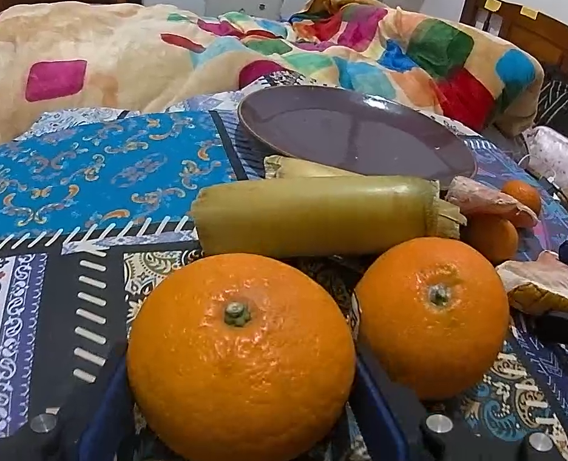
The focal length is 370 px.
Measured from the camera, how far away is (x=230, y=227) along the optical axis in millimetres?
162

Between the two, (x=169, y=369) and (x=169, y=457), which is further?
(x=169, y=457)

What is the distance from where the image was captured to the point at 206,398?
0.08 metres

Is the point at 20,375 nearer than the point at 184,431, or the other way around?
the point at 184,431

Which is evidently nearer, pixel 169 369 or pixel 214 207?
pixel 169 369

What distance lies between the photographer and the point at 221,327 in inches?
3.35

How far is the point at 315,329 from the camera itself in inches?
3.60

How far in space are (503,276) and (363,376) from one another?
13.3 cm

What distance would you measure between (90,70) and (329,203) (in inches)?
18.38

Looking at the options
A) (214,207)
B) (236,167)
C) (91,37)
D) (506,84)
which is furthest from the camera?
(506,84)

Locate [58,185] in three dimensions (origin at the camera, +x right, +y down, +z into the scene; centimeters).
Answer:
(-14.3, -3.1, 20.6)

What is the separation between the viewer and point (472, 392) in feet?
0.45

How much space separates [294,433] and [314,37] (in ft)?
3.73

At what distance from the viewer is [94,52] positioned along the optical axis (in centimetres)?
47.8

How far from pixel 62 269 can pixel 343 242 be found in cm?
13.1

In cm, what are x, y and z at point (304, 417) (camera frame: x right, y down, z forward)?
(0.6, 4.4, 8.1)

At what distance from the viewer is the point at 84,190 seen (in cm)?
20.6

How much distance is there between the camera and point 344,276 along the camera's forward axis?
0.18 meters

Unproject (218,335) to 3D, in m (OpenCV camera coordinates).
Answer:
(-0.015, 0.024, 0.083)

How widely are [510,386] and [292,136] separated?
220 mm

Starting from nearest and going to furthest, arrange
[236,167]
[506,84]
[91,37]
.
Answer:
[236,167] < [91,37] < [506,84]

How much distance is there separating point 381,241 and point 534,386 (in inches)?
4.23

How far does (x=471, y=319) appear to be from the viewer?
0.11 meters
